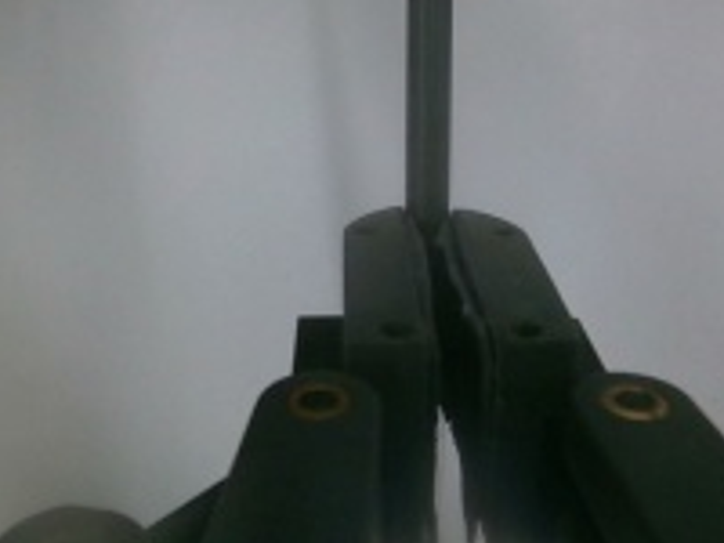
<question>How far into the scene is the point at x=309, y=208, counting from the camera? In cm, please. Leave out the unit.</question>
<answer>19.7</answer>
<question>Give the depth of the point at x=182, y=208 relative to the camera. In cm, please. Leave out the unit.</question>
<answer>20.2</answer>
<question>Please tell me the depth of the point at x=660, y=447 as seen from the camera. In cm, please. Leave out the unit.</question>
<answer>6.4</answer>
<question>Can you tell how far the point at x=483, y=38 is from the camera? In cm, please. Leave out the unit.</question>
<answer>20.8</answer>
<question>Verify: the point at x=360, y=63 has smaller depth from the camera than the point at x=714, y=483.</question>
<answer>nope</answer>
